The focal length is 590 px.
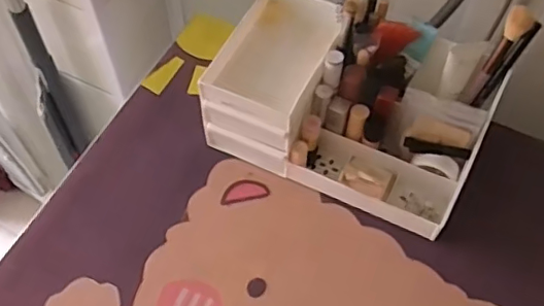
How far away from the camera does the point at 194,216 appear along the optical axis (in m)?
0.61

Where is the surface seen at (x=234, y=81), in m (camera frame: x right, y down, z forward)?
(-0.039, -0.073, 0.610)

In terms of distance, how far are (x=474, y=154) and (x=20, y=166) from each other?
906 mm

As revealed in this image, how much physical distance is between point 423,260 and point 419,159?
0.330 feet

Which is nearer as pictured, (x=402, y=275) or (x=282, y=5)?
(x=402, y=275)

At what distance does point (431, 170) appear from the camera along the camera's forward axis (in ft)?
1.98

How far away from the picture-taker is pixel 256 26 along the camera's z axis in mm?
644

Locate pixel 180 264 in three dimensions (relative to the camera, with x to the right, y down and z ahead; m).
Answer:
(-0.090, 0.110, 0.580)

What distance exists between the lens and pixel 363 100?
601 millimetres

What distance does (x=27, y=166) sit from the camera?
3.827ft

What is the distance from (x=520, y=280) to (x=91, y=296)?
407mm

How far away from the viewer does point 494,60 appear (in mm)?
581

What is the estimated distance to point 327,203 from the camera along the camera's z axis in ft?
2.02

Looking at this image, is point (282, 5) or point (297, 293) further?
point (282, 5)

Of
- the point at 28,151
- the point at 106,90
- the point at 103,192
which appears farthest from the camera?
the point at 28,151

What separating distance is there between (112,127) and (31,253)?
16.6 centimetres

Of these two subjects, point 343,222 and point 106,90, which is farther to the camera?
point 106,90

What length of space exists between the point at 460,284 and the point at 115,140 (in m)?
0.39

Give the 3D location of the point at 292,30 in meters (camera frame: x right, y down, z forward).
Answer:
(0.021, -0.132, 0.647)

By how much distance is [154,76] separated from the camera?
27.64 inches

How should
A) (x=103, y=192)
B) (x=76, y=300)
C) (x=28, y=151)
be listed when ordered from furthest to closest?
(x=28, y=151) → (x=103, y=192) → (x=76, y=300)

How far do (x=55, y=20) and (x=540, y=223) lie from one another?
70.3 cm

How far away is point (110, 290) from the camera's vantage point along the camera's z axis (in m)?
0.56
